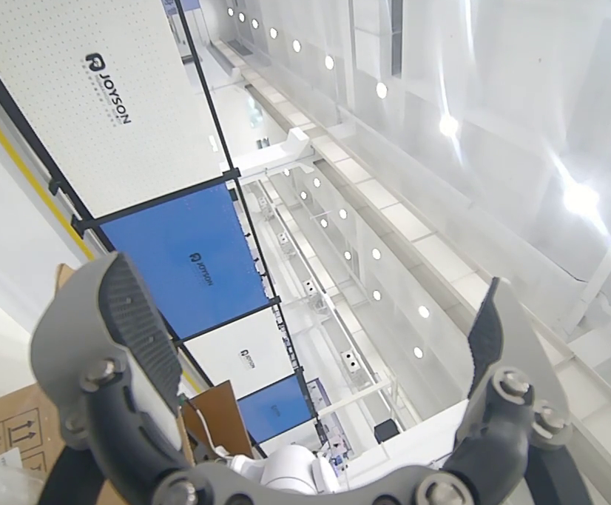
is point 214,360 more distant from the lens than point 398,347
True or false?

False

If you measured from the camera, how much farther would point 181,329 be than point 145,158?

1.05 m

What's the camera's distance to point 233,186?

2.77 m

quick check: point 605,169 or point 1,223 closer to cam?

Point 1,223

